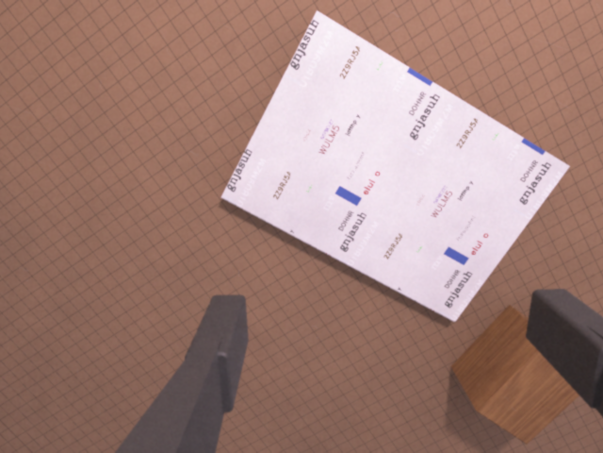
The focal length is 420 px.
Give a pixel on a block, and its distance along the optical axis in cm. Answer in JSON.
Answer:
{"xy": [513, 378], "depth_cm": 33.3}

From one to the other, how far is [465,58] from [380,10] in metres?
0.08

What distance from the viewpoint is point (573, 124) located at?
34.1cm

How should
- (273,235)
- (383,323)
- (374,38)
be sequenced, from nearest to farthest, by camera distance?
(374,38) → (273,235) → (383,323)

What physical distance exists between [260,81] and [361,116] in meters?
0.09

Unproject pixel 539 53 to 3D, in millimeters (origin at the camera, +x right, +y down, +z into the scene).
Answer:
(185, -134, 326)

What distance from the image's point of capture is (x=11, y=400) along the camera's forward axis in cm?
41.5

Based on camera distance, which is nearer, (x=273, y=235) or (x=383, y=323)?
(x=273, y=235)

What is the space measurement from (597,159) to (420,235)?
0.521 feet

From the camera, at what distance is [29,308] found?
0.39 metres

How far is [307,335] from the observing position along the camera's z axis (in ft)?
1.29

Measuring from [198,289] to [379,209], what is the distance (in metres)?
0.18

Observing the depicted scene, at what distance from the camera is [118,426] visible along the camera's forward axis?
423 millimetres

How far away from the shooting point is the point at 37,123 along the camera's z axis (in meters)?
0.34

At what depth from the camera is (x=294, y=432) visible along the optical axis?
0.42 meters

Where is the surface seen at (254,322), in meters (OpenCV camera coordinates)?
(-0.044, 0.090, 0.391)

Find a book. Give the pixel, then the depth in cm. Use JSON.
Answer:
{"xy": [389, 171], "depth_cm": 33.5}

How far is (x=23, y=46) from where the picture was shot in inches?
12.78
